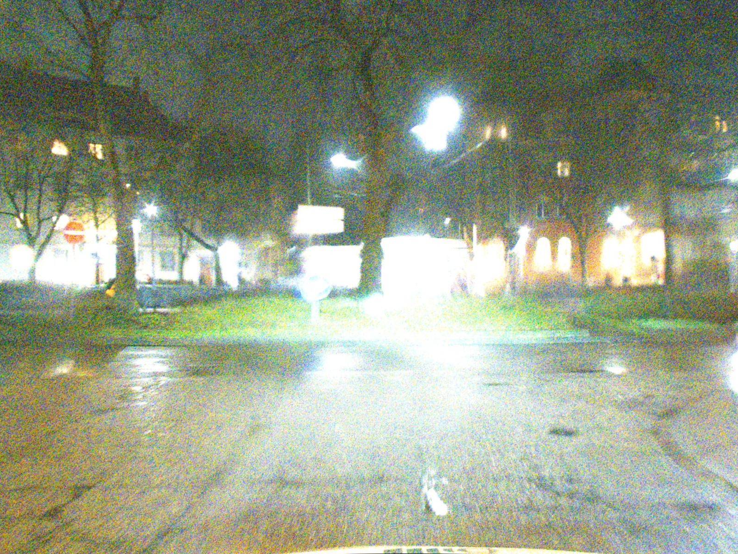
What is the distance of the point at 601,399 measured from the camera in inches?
361

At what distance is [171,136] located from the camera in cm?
2103

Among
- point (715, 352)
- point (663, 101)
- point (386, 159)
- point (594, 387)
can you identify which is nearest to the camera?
point (715, 352)

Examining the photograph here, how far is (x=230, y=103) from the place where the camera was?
19502 mm

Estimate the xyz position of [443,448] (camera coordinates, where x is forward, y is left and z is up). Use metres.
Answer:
(6.82, -0.68, -1.50)

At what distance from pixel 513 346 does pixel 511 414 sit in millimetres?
8972

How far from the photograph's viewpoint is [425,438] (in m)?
7.11

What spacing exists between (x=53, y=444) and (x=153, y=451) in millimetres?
1121

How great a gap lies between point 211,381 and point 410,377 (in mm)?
2944

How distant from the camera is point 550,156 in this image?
19073 millimetres

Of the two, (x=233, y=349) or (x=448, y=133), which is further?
(x=448, y=133)

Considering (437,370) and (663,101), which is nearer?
(437,370)

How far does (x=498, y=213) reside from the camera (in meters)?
55.4

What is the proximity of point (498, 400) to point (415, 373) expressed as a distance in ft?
9.20

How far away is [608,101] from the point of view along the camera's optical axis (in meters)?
19.8

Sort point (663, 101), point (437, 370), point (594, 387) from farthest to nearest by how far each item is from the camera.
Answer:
point (663, 101), point (437, 370), point (594, 387)

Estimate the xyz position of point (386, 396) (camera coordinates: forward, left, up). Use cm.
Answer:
(935, -23, -142)

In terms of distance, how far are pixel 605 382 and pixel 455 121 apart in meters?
13.7

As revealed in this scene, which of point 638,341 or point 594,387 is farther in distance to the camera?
point 638,341

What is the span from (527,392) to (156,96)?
1154 centimetres

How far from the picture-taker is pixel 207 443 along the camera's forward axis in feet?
22.8

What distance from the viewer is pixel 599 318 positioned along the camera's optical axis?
21.8 meters

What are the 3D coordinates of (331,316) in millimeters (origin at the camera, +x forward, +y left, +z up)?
(19516, 965, -967)
